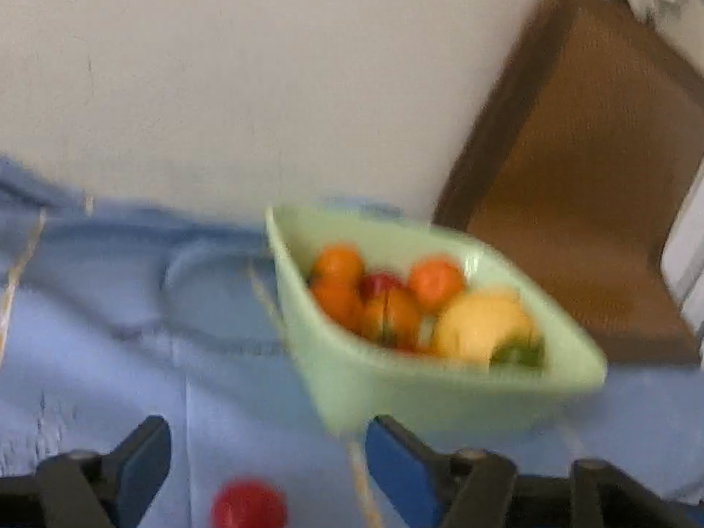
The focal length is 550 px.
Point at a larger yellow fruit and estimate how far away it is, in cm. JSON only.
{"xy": [484, 322], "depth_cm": 25.9}
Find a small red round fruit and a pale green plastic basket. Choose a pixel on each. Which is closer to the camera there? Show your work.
Small red round fruit: pixel (249, 512), depth ~ 16.9 cm
Pale green plastic basket: pixel (440, 377), depth ~ 20.8 cm
Compare the depths: 16.9 < 20.8
Answer: small red round fruit
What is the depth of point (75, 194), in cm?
32.7
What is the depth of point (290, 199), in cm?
38.6
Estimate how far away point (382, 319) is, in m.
0.258
